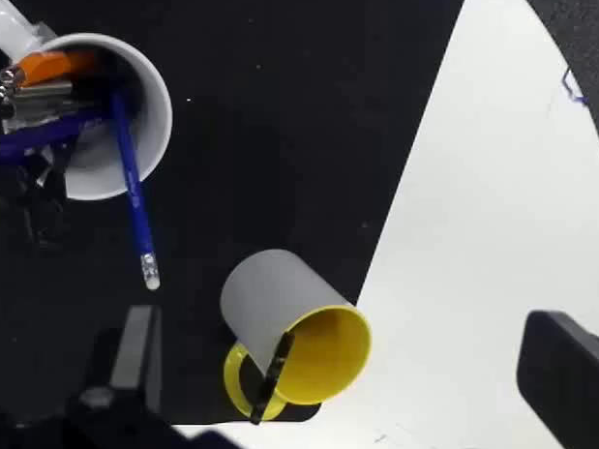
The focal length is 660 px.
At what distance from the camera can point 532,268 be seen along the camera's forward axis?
2.178 ft

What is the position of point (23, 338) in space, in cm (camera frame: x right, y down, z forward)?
(-20.7, 8.5, 47.2)

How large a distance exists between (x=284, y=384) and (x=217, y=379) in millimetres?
98

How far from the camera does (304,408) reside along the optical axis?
0.62 m

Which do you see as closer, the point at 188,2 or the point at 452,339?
the point at 188,2

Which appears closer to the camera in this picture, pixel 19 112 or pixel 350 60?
pixel 19 112

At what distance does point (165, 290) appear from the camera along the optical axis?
508 millimetres

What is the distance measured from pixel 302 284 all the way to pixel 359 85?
0.16 meters

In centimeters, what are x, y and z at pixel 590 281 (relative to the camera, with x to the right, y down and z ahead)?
(28.5, 5.7, 70.3)

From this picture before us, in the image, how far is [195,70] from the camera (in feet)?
1.49

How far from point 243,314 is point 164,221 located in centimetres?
9.2

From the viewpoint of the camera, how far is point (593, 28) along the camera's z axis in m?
1.54

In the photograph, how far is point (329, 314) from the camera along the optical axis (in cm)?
52.7

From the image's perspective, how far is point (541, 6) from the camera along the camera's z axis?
146.0 centimetres

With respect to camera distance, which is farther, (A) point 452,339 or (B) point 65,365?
(A) point 452,339

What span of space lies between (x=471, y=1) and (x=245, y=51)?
0.18 metres

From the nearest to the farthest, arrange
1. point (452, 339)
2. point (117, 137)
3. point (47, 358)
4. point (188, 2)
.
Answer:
point (117, 137)
point (188, 2)
point (47, 358)
point (452, 339)

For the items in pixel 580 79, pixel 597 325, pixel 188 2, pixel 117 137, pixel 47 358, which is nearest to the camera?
pixel 117 137

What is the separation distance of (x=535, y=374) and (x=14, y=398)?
1.438ft

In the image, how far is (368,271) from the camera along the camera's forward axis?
1.915 feet

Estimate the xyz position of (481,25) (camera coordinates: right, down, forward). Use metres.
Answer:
(0.136, -0.152, 0.537)

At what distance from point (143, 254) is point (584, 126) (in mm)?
444

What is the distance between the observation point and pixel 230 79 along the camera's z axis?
46.8 centimetres
